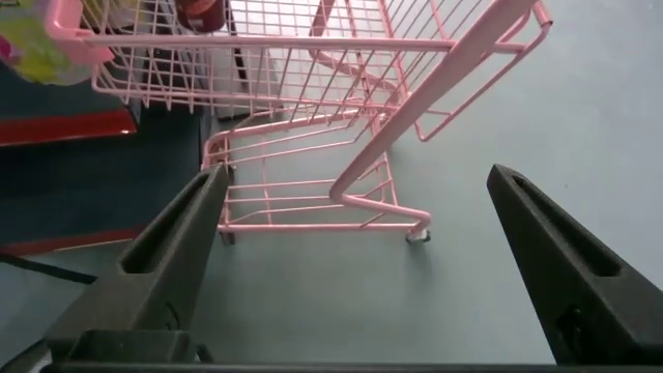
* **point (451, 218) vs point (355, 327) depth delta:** 14.7cm
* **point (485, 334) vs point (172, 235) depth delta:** 88.0cm
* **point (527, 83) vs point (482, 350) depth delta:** 37.4cm
